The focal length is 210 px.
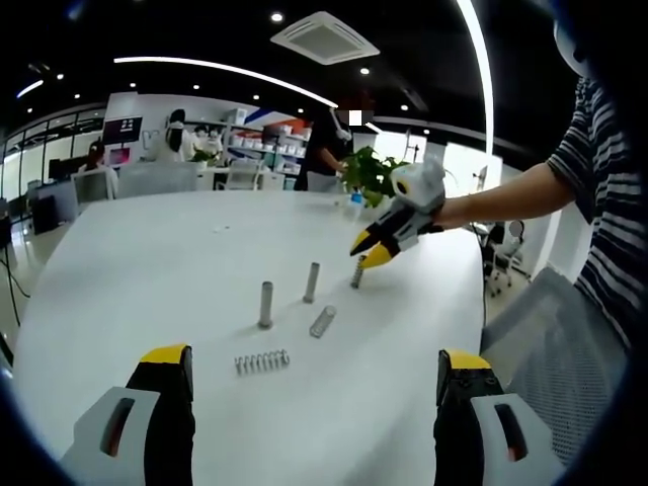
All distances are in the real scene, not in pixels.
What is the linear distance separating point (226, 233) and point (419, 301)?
1.461 ft

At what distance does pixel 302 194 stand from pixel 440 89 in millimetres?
3659

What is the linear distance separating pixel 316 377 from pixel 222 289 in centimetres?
18.2

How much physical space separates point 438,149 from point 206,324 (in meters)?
5.649

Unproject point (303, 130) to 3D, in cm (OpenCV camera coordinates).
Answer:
(-43.8, -317.6, 497.7)

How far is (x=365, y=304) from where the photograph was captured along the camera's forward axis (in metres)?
0.316

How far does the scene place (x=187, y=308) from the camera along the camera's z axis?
224mm

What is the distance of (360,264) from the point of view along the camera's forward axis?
13.02 inches

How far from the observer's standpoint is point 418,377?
0.623ft

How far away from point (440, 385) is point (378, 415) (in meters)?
0.106

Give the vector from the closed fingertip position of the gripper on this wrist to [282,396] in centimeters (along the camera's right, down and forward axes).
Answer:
(-3.6, 6.8, 3.8)

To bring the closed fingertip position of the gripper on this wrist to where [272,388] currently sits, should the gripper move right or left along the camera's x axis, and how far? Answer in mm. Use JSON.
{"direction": "left", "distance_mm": 46}

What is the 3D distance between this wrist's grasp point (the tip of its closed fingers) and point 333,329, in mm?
143

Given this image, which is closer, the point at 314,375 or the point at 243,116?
the point at 314,375

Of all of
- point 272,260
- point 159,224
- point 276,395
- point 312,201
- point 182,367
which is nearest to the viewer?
point 182,367

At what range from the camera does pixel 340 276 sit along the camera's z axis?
0.386 metres

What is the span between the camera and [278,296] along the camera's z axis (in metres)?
0.295

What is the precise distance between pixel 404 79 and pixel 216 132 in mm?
4054

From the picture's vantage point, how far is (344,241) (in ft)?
1.914

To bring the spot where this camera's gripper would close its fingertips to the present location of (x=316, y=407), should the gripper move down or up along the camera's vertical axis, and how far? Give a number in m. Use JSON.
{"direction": "down", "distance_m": 0.077}

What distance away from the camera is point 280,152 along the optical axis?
4.203 meters

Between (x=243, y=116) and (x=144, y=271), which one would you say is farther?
(x=243, y=116)

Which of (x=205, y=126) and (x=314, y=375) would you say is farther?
(x=205, y=126)

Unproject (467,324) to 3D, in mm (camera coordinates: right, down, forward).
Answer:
(257, 128, 292)

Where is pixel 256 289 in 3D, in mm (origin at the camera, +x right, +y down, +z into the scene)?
(-93, 56, 301)

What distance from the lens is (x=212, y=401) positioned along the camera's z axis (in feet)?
0.422

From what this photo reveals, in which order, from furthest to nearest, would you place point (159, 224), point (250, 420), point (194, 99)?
point (194, 99)
point (159, 224)
point (250, 420)
